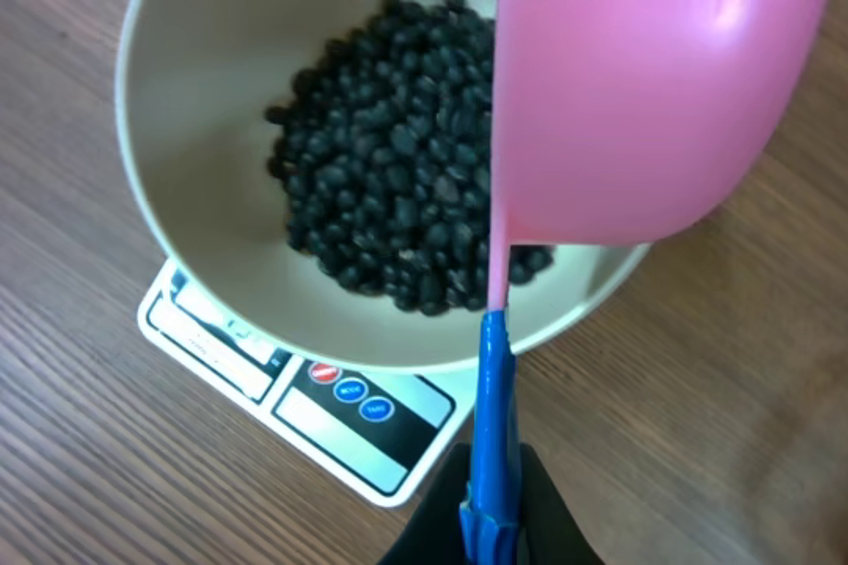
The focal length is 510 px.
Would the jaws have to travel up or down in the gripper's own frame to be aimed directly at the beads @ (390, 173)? Up
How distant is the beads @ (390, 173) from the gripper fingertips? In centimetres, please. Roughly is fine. 12 cm
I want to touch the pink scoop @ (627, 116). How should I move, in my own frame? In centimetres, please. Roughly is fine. Right 2 cm, up 6 cm, forward 1 cm
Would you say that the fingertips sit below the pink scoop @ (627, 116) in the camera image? Yes
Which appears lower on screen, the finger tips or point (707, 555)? Point (707, 555)
